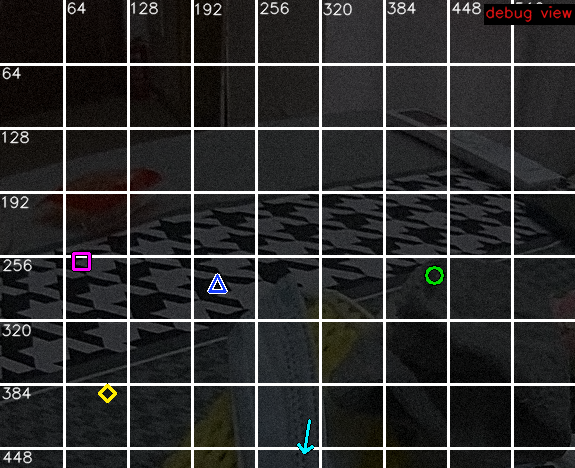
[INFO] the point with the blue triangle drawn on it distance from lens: 10.9 inches.
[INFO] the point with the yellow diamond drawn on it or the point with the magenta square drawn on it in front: The point with the yellow diamond drawn on it.
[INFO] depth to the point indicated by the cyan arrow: 4.9 inches.
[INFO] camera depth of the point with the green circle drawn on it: 6.7 inches.
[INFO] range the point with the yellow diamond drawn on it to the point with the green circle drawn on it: 5.7 inches.
